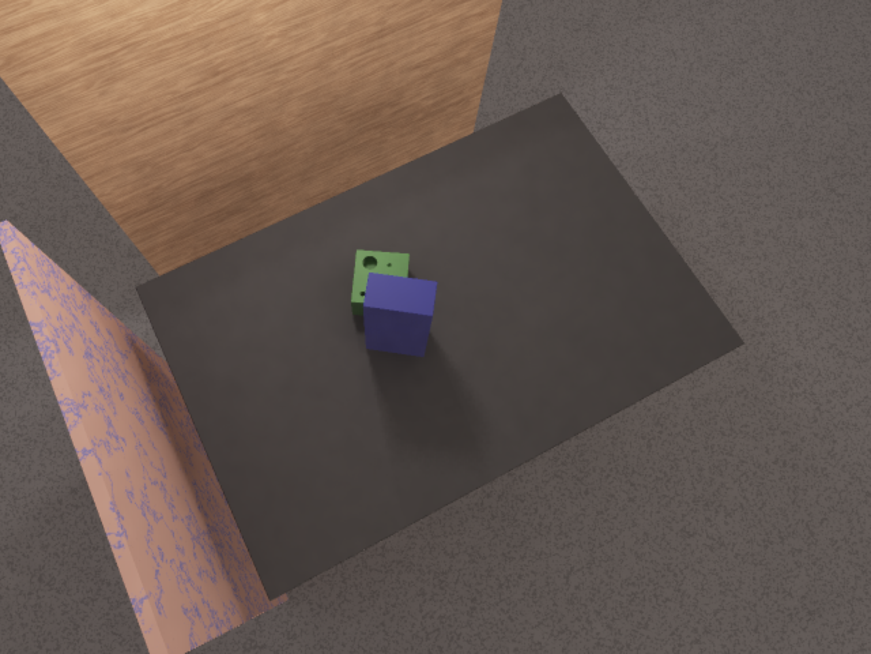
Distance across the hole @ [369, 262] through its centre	28mm
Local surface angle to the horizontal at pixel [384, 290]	0°
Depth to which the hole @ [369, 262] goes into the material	21mm
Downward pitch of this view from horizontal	71°
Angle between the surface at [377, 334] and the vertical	0°
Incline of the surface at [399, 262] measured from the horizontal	1°
